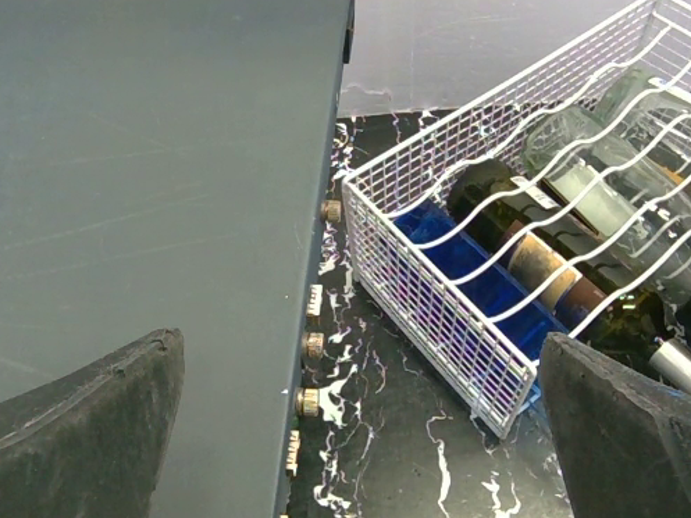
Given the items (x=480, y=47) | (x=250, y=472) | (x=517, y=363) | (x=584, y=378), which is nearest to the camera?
(x=584, y=378)

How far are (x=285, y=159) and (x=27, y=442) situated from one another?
0.194m

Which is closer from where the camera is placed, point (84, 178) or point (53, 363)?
point (53, 363)

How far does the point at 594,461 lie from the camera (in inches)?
4.46

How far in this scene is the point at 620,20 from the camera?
54.4 centimetres

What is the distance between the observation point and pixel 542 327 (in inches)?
17.84

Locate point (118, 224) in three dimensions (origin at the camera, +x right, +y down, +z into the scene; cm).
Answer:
(-9.0, -1.4, 24.3)

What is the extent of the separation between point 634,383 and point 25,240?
0.224 meters

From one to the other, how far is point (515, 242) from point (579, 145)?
11.0 cm

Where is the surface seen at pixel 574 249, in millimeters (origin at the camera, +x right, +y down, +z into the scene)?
(188, -8, 483)

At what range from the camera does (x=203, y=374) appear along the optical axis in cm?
20.8

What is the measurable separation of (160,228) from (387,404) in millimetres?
318

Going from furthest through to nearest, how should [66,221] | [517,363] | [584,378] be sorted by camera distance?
[517,363] > [66,221] > [584,378]

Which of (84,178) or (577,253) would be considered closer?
(84,178)

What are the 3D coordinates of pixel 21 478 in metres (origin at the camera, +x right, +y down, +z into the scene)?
(-0.044, 0.030, 0.081)

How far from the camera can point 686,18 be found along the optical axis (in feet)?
1.868

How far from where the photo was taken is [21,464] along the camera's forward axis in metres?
0.081

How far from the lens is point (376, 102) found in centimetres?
69.1

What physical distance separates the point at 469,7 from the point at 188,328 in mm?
506

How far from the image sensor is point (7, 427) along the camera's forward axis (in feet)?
0.284

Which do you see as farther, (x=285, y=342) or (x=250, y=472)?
(x=285, y=342)

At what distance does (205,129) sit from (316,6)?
104mm

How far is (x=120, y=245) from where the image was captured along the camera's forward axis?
0.238 meters
